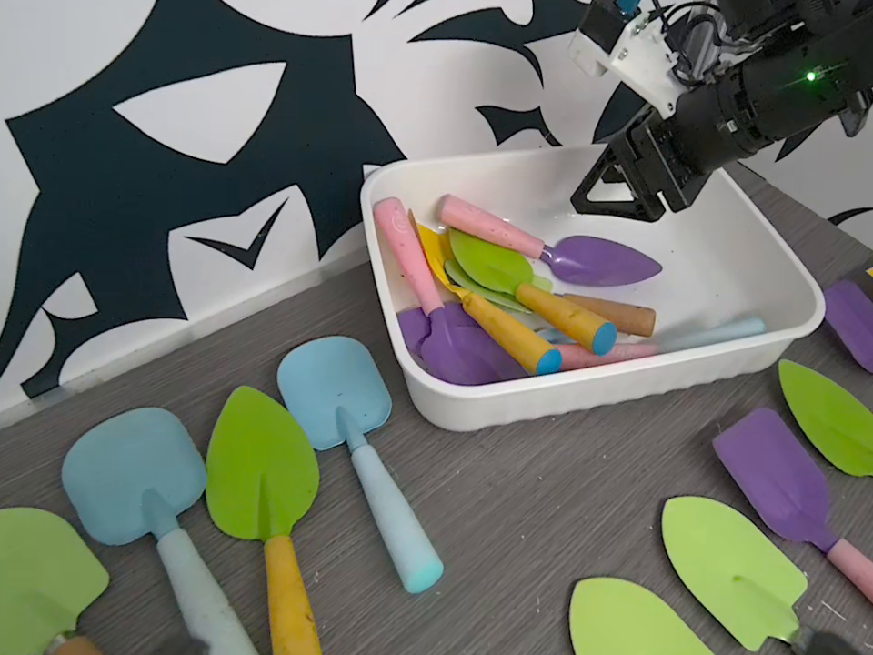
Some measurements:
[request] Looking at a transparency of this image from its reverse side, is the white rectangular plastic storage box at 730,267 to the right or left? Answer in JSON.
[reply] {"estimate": "left"}
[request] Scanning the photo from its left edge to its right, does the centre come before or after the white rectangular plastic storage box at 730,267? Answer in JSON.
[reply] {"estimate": "before"}
